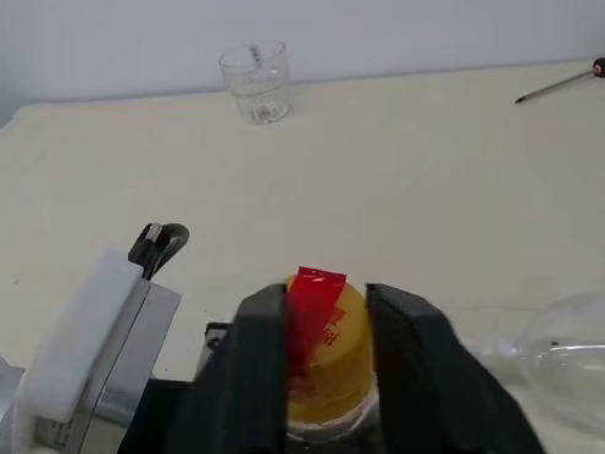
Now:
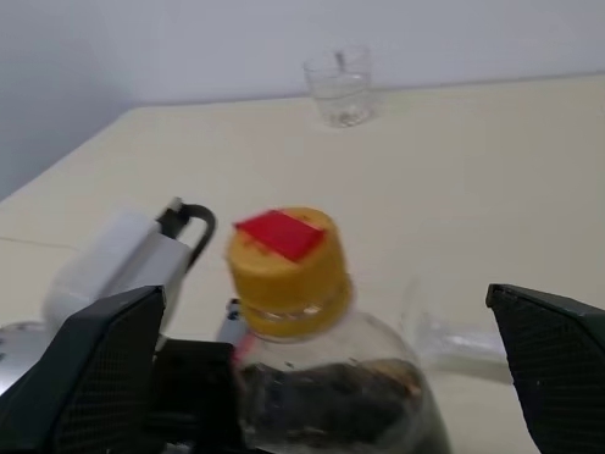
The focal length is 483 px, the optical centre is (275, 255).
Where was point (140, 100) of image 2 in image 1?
[37, 98]
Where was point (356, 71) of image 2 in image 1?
[273, 66]
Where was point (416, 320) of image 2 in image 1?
hidden
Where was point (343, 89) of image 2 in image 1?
[261, 85]
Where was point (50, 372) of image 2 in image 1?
on the gripper
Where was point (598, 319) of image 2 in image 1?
on the gripper
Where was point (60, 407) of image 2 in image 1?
on the gripper
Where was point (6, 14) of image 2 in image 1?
out of view
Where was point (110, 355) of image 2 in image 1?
on the gripper
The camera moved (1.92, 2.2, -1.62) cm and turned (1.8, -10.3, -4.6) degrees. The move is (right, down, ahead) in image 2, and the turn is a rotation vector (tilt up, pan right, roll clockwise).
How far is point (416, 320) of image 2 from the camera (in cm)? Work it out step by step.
Match in image 1: hidden, so can't triangulate
Depth ≈ 33.5 cm
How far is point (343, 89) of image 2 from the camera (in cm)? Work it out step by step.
Match in image 1: (261, 85)
Lens distortion: small
With the camera's turn undone = (261, 85) rotated by (-1.8, 10.3, 4.6) degrees = (361, 103)
Parallax in x = 361 − 343 = 18 px
Pixels from centre = 361 − 275 = 86 px
Depth = (focal length × move right − pixels from centre × move ahead) / parallax = (483 × 1.92 − 86 × (-1.62)) / 18 = (927.36 − (-139.32)) / 18 = 1066.68 / 18 = 59.3 cm
